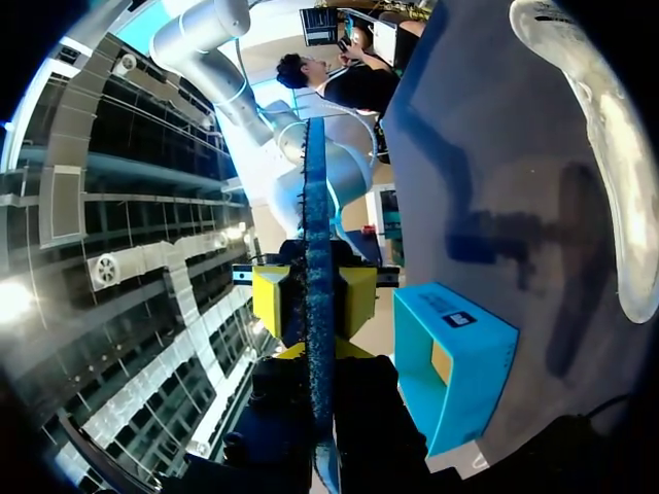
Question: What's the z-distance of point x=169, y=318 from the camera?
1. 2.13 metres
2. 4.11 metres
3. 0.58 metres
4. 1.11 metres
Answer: 2

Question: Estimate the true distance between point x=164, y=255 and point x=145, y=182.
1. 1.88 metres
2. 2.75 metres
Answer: 1

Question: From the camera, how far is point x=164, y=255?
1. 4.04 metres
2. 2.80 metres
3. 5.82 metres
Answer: 1

